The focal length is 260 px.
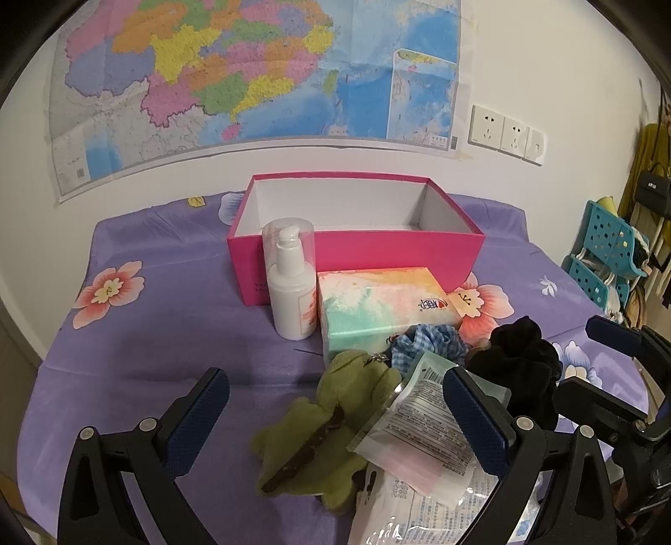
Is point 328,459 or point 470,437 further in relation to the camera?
point 328,459

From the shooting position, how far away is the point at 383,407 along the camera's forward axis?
14.3 cm

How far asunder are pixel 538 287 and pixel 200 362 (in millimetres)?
492

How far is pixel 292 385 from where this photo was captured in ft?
0.69

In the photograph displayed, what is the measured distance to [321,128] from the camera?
37.0 cm

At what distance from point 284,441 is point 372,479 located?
58 millimetres

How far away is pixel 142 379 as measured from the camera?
0.19 m

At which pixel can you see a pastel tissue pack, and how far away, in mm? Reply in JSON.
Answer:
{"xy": [378, 306], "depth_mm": 214}

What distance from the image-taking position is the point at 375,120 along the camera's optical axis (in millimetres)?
370

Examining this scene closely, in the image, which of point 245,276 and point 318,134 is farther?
point 318,134

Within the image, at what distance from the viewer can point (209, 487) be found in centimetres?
13.3

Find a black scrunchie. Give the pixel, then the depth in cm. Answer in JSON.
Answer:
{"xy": [520, 365], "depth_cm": 14.8}

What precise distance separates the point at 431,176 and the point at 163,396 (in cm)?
54.4

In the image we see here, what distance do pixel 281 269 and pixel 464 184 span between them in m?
0.46

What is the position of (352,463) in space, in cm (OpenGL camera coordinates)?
(1.0, -10.3, -13.0)

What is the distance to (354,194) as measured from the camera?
0.38m

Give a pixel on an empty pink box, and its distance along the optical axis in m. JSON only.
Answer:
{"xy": [357, 252], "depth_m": 0.248}

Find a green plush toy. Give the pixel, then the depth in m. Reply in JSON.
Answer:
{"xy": [323, 424], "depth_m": 0.139}

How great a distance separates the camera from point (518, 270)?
372 mm

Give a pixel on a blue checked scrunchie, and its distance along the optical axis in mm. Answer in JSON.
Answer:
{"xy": [428, 342], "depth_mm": 194}

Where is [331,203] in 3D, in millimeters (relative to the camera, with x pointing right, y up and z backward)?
(-7, 136, -385)

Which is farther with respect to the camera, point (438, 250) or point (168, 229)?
point (168, 229)

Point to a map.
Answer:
(252, 71)
